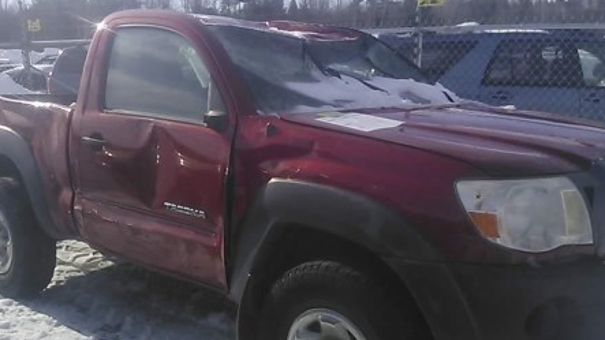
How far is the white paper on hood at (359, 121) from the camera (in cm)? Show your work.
Opposite edges: (321, 116), (395, 127)
Physical size ≈ 32.9 cm
Size in pixels = √((395 - 321)² + (127 - 116)²) = 75 px
Focal length ≈ 720 px
Depth = focal length × physical size / size in pixels = 720 × 32.9 / 75 = 315.8 cm
